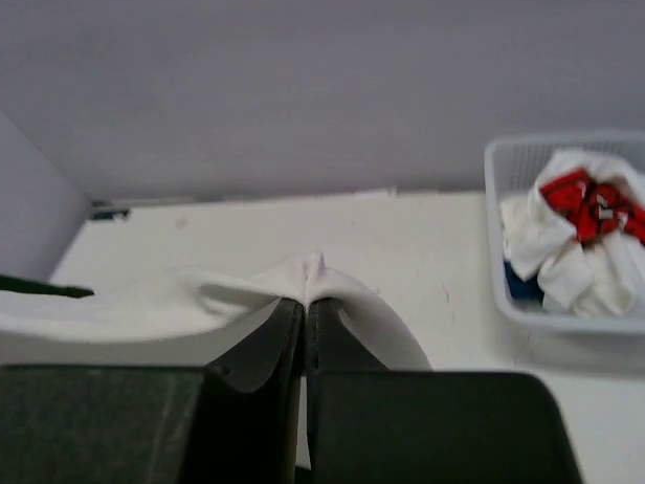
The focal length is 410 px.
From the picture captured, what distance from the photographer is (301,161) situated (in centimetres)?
81.1

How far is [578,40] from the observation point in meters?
0.555

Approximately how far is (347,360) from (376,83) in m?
0.644

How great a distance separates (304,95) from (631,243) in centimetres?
52.7

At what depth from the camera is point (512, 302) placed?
22.63 inches

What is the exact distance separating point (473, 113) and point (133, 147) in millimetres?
669

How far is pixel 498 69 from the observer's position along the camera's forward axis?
0.605m

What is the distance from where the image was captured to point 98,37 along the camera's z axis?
0.674m

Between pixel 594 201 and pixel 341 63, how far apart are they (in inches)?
16.38

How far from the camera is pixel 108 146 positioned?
869mm

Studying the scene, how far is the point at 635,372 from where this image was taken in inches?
20.49

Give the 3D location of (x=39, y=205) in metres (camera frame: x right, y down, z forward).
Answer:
(-0.631, -0.080, 0.912)

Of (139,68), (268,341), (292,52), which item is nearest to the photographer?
(268,341)

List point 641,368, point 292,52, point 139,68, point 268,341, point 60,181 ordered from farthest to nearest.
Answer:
1. point 60,181
2. point 139,68
3. point 292,52
4. point 641,368
5. point 268,341

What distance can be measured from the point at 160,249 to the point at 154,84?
0.329 m

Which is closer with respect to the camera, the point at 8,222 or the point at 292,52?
the point at 292,52

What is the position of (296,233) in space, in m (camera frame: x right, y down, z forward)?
(-0.050, -0.017, 0.808)

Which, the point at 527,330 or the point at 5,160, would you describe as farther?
the point at 5,160

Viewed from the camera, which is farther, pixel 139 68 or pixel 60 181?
pixel 60 181

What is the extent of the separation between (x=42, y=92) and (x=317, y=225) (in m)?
0.584

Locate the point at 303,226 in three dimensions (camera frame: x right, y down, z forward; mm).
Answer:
(-38, -30, 815)

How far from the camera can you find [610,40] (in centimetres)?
54.8

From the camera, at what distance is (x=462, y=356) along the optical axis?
583mm
